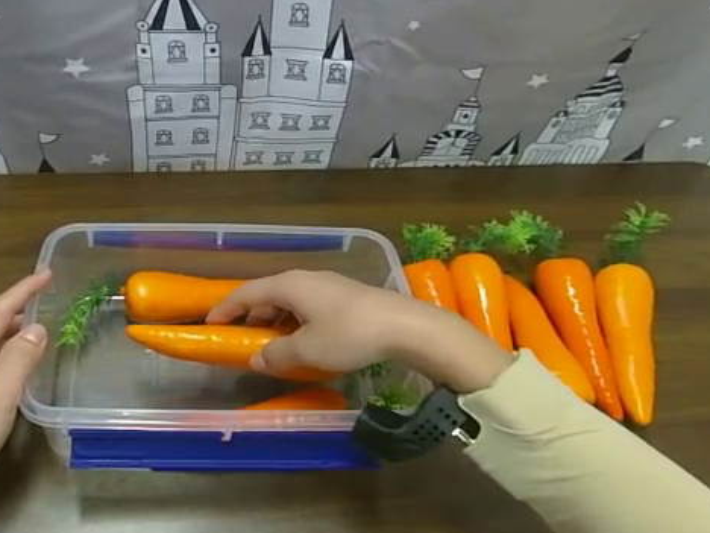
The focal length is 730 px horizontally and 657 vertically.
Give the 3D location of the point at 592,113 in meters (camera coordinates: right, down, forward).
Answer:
(0.212, -0.157, 0.724)

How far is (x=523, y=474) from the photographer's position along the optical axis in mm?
412

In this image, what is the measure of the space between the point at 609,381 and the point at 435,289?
141 millimetres

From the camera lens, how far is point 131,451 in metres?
0.432

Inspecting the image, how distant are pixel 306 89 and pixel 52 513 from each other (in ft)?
1.373

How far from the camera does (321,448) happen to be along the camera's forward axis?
46.7 centimetres

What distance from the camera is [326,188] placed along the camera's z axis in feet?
2.342

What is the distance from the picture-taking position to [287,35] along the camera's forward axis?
584 millimetres

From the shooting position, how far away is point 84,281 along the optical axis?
517 millimetres

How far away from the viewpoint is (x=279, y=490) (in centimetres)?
49.3

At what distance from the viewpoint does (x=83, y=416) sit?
1.378 ft

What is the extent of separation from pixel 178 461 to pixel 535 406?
0.209 metres

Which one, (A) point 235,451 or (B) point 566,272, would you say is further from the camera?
(B) point 566,272

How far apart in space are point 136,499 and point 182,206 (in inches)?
11.55

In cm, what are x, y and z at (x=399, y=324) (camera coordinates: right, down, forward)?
(2.3, 3.6, 42.1)

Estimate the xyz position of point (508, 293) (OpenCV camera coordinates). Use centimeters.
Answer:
(11.8, 2.3, 61.8)

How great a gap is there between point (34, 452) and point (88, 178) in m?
0.299

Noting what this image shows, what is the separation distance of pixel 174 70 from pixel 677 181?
0.522 m

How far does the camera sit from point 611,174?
2.661 ft
